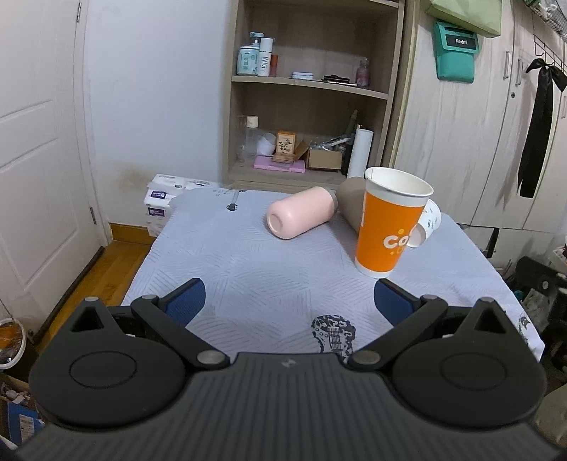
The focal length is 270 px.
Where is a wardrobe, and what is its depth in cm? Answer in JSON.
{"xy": [463, 133], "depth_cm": 64.8}
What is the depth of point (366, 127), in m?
0.877
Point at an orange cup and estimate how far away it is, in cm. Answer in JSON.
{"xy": [396, 195], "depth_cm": 27.4}
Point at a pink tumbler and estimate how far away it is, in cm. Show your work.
Position in the image: (290, 216)
Edge pixels: (293, 194), (310, 229)
Size in the image = sqrt((310 - 293)**2 + (229 - 194)**2) = 39 px
Actual size ~ 5.9 cm
Depth = focal length * actual size / size in the image = 270 * 5.9 / 39 = 40.8 cm
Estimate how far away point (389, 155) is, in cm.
72.7
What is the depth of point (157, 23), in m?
0.817
